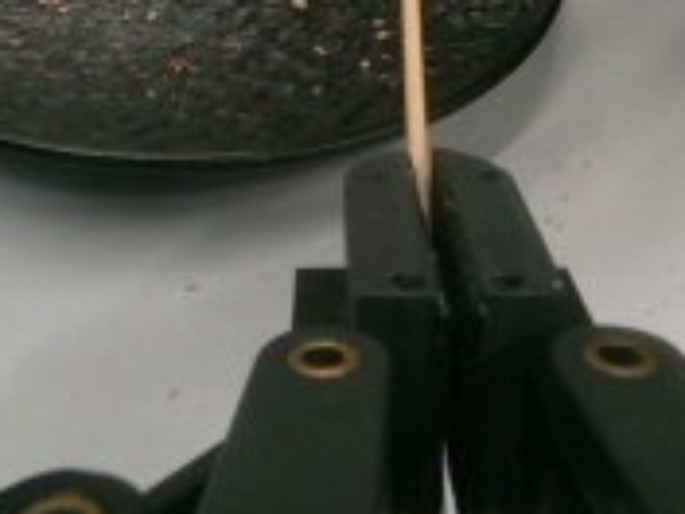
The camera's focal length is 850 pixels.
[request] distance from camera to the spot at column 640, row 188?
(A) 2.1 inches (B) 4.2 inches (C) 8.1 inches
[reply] (C)
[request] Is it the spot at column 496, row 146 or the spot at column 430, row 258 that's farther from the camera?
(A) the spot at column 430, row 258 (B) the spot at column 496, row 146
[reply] (B)
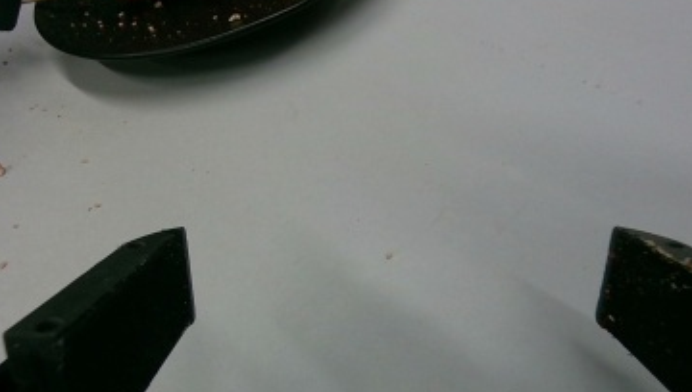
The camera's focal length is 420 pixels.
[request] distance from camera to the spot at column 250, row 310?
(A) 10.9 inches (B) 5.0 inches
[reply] (B)
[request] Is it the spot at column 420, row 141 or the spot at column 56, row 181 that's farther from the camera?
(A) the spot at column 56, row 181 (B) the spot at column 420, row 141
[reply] (A)
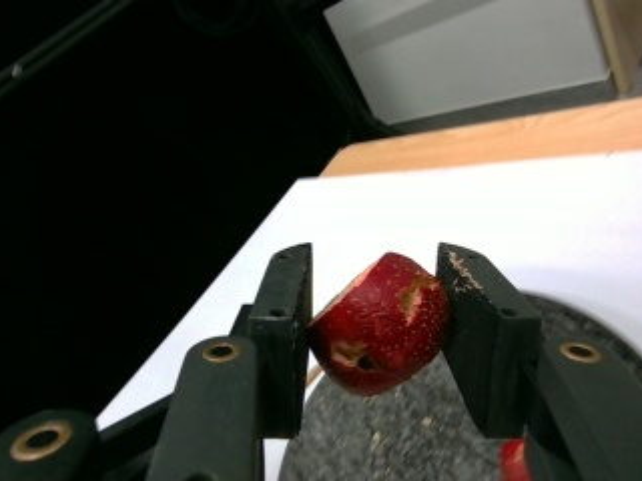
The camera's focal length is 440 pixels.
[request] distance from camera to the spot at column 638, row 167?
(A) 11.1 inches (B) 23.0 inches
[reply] (A)
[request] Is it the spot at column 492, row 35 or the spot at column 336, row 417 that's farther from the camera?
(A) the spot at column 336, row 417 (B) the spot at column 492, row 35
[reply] (B)
